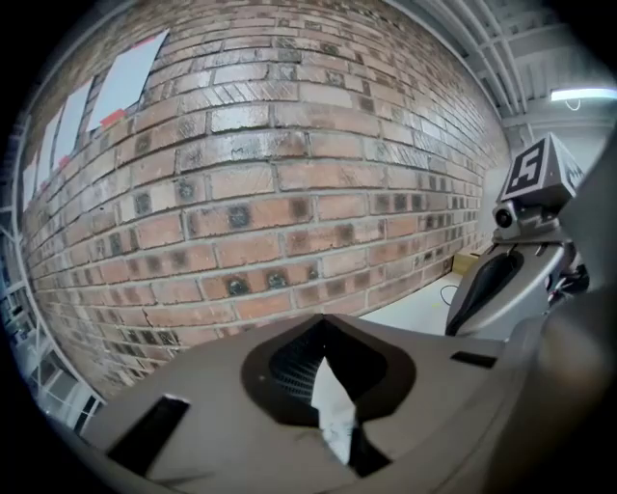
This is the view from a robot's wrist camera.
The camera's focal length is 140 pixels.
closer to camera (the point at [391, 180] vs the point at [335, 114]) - the point at [335, 114]
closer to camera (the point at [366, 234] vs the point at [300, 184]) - the point at [300, 184]
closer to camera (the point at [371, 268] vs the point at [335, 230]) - the point at [335, 230]
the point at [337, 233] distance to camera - 0.292 m
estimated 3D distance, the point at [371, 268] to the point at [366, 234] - 0.087 m
